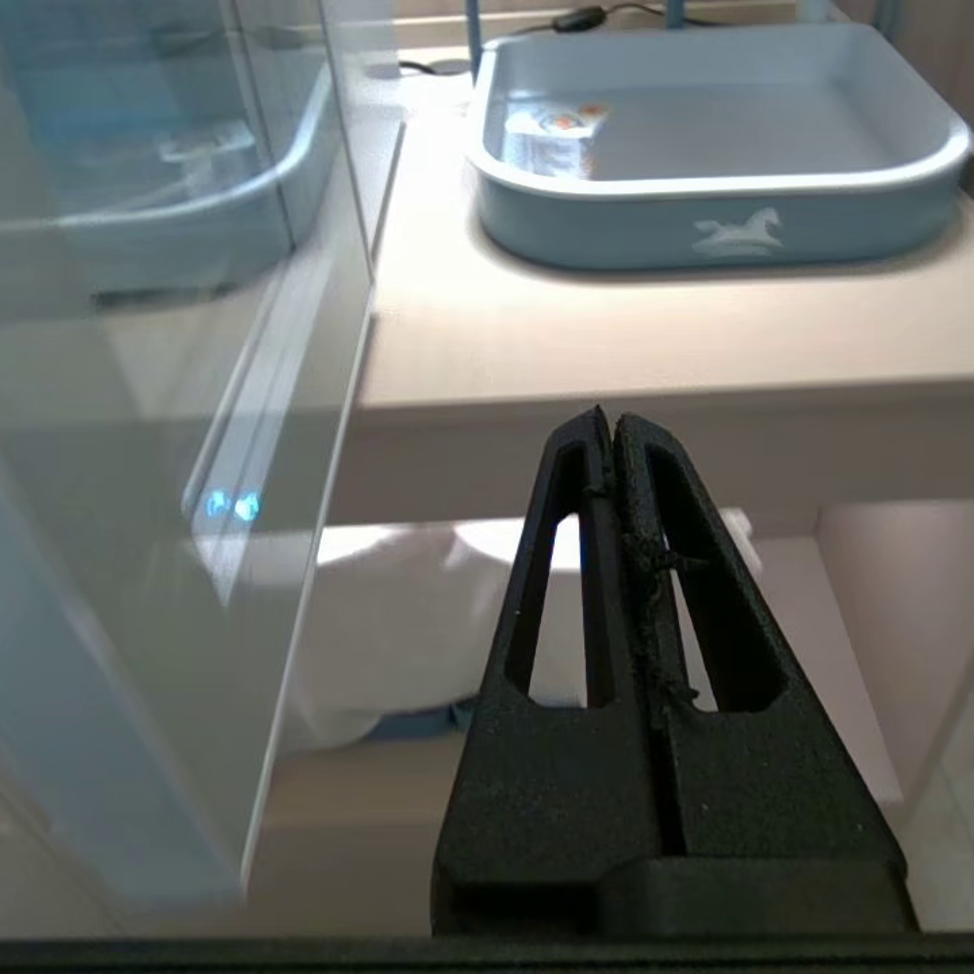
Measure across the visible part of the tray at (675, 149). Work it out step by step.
Real size ~ 33.3 cm
Edge pixels: (470, 159), (970, 135)
Apparent size = sqrt((970 - 470)**2 + (159 - 135)**2) = 501 px
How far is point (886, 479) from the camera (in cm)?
53.5
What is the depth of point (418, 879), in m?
0.90
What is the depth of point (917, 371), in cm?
48.4
